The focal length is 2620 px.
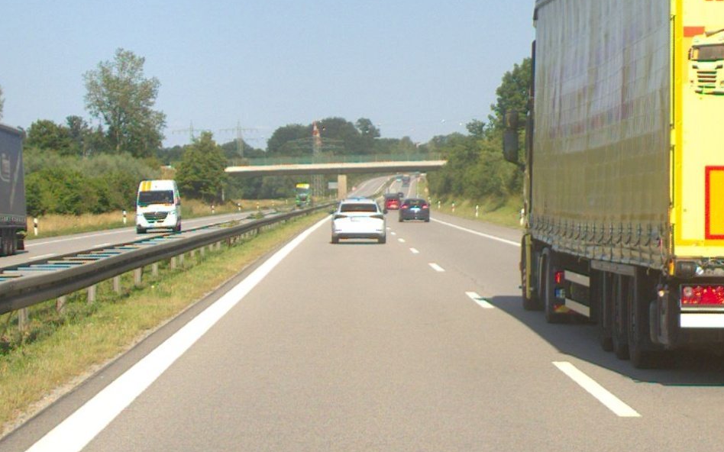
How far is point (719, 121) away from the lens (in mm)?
18923

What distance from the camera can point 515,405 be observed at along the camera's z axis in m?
19.1

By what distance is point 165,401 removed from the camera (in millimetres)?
19408

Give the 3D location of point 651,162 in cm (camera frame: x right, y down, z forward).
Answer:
(257, -56, 2327)

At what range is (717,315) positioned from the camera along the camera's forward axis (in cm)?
1927

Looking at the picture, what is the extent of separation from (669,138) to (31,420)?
5064mm

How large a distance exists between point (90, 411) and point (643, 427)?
3946 millimetres

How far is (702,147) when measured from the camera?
18.9m

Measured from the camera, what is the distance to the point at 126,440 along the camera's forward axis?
16284 mm

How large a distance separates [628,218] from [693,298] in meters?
3.80

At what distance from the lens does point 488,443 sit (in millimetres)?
16130

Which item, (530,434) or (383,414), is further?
(383,414)

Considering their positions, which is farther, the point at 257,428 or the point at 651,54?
the point at 651,54

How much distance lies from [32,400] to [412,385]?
360cm

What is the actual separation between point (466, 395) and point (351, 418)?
2268 mm

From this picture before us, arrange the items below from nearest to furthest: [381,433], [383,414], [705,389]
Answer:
1. [381,433]
2. [383,414]
3. [705,389]

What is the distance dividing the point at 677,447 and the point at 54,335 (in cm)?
1177

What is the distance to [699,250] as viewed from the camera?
1928 cm

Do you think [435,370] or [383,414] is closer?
[383,414]

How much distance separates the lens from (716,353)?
19.3 meters

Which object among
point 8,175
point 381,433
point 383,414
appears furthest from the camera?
point 8,175

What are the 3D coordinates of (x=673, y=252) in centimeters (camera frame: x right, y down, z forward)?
(254, 21, 2127)

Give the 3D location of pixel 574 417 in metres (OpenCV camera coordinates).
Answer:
(1.46, 1.30, 17.94)
